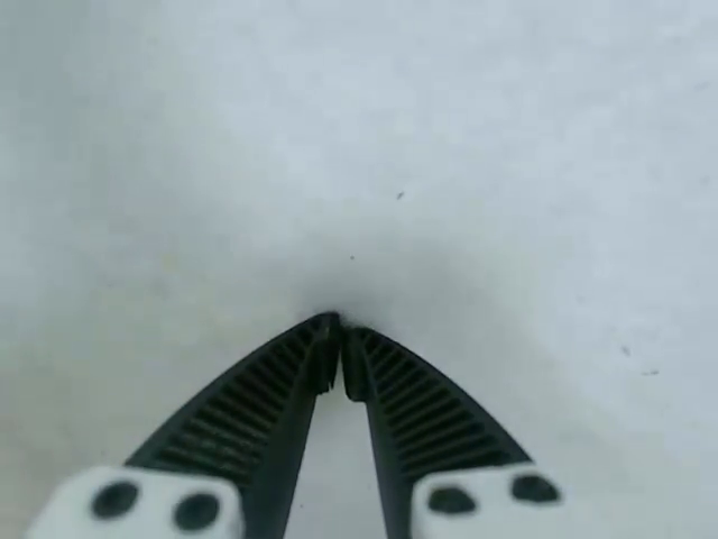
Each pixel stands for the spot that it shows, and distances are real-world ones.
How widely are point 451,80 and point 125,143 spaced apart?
8.0 cm

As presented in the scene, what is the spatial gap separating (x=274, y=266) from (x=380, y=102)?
0.168ft

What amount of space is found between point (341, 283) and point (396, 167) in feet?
0.115

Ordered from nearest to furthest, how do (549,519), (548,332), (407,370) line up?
(549,519) < (407,370) < (548,332)

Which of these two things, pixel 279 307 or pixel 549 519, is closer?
pixel 549 519

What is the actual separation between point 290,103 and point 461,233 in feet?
0.174

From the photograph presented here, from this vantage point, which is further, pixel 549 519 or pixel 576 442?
pixel 576 442

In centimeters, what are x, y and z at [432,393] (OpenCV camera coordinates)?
(1.3, 2.5, 10.2)

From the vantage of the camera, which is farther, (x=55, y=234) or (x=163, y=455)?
(x=55, y=234)

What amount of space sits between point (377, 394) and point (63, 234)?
0.095 m

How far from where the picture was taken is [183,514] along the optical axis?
2.85 inches

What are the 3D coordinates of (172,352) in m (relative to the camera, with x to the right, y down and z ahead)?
(-0.058, 0.024, 0.150)

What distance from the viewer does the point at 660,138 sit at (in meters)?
0.118

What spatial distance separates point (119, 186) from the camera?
129 millimetres

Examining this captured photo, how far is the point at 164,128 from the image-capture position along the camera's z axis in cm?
12.2

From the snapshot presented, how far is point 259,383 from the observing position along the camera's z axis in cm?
10.4

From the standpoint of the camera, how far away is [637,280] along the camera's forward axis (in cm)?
13.3

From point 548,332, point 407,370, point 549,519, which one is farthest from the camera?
point 548,332

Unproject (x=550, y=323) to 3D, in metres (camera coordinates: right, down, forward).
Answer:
(0.050, 0.015, 0.140)

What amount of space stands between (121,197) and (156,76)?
32 mm

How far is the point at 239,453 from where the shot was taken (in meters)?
0.087

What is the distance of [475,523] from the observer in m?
0.070

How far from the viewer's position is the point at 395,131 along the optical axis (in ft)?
0.396
